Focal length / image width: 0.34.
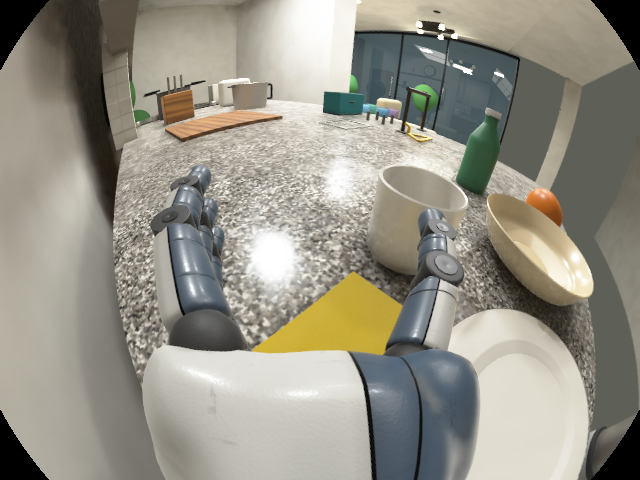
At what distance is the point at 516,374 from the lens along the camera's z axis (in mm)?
129

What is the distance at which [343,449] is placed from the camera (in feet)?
0.064

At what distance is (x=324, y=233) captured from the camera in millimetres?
292

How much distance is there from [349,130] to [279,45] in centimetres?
293.8

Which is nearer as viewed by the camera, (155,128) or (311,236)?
(311,236)

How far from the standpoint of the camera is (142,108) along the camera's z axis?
2387mm

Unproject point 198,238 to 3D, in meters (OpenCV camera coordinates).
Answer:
(-0.041, -0.001, 0.067)

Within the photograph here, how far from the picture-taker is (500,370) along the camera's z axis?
0.138m

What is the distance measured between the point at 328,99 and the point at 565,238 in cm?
127.5

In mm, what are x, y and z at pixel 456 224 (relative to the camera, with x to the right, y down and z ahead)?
(141, -16, 195)

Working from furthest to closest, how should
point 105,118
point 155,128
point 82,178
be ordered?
point 105,118
point 155,128
point 82,178

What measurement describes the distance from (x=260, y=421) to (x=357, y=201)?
1.177ft

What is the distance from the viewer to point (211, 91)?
2.148m

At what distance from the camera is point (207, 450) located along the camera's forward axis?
0.018m

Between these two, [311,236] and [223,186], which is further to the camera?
[223,186]

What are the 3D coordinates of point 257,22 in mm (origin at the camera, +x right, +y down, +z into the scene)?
(-1050, -3656, 2246)

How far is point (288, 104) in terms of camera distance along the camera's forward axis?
1.542 metres

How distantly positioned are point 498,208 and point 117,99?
171.4cm

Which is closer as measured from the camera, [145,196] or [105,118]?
[145,196]

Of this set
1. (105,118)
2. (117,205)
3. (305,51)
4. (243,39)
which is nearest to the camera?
(117,205)

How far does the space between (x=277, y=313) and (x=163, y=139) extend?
3.415ft

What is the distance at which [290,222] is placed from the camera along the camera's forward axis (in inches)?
12.06

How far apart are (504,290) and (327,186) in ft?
1.132
